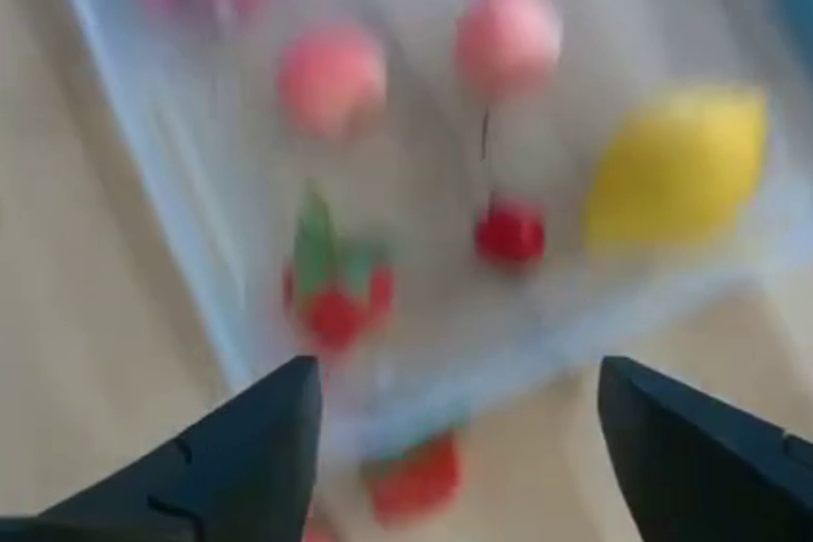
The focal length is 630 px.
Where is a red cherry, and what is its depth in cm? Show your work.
Location: (512, 221)
Edges: (477, 223), (544, 245)
Size in the image = sqrt((544 - 477)^2 + (245 - 223)^2) = 71 px
Physical size: about 2.2 cm
Distance from the camera = focal length * physical size / size in the image = 630 * 2.2 / 71 = 19.5 cm
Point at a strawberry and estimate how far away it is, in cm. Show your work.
Location: (414, 481)
Edges: (371, 502), (459, 465)
Size in the image = sqrt((459 - 371)^2 + (502 - 465)^2) = 95 px
Physical size: about 2.8 cm
Distance from the camera = focal length * physical size / size in the image = 630 * 2.8 / 95 = 18.6 cm
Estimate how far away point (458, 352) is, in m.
0.206
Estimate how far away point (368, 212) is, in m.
0.206
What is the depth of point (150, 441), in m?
0.199
